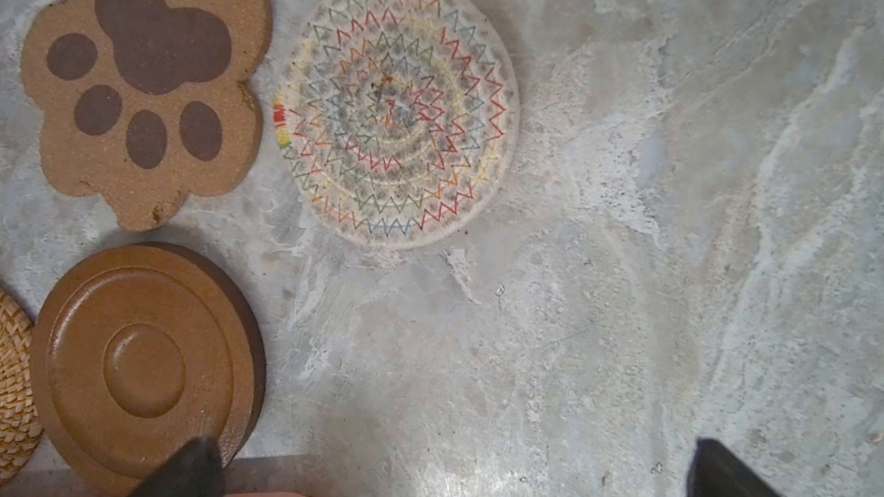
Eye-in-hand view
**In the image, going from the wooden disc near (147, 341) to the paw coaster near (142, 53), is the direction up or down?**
Up

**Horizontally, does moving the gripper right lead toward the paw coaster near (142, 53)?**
No

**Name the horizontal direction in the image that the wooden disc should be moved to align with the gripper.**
Right

